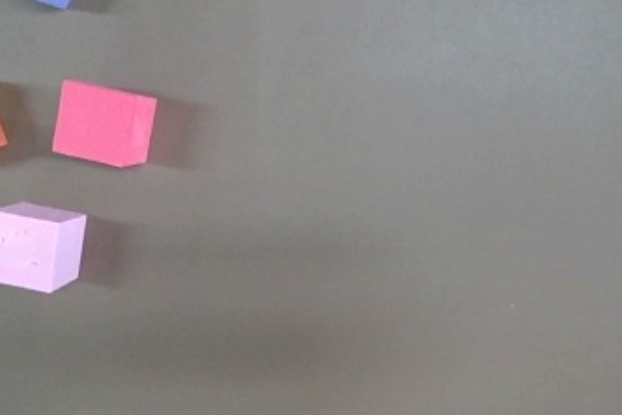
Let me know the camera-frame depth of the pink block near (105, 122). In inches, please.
23.4
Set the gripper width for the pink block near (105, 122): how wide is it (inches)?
3.0
